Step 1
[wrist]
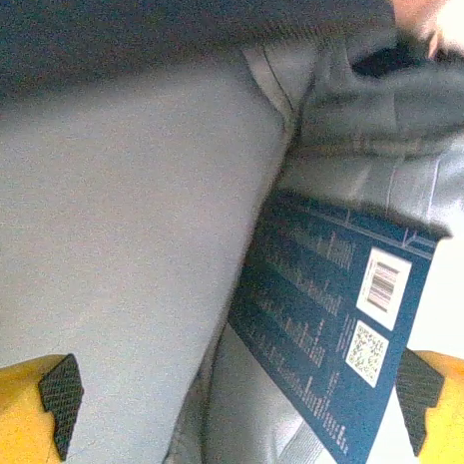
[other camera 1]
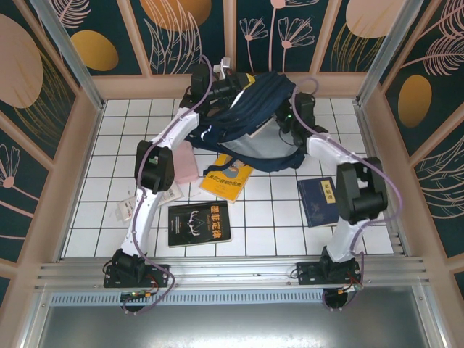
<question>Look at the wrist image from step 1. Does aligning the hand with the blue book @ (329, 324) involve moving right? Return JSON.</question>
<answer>{"result": true}</answer>
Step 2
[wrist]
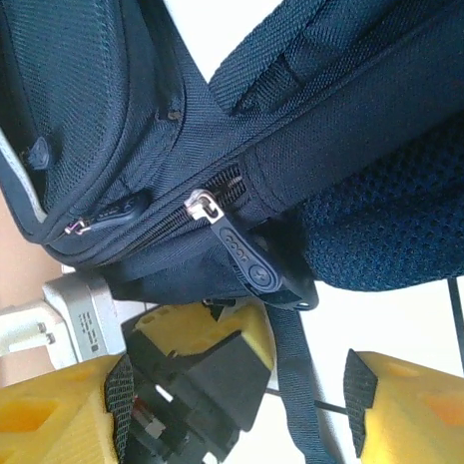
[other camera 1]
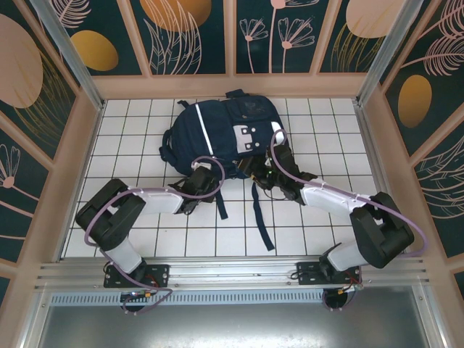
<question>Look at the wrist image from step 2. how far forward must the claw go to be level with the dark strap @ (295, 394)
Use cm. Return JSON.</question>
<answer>{"result_cm": 9.5}</answer>
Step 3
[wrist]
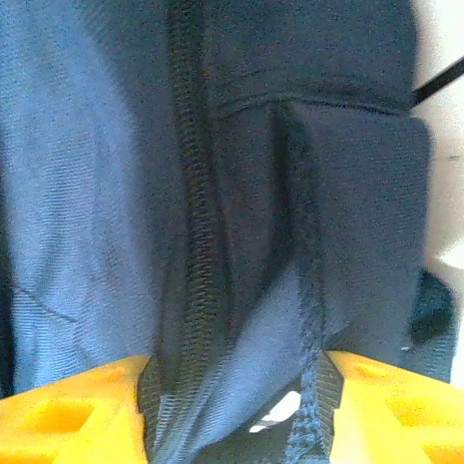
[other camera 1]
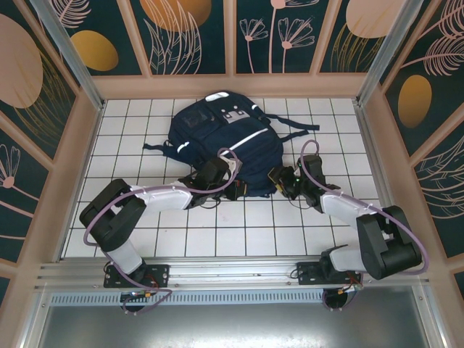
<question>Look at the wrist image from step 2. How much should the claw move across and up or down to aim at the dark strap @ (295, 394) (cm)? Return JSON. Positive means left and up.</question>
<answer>{"left_cm": -3.6, "up_cm": -11.8}</answer>
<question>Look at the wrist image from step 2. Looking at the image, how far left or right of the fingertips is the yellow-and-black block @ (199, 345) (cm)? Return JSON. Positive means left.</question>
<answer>{"left_cm": 1.9}</answer>
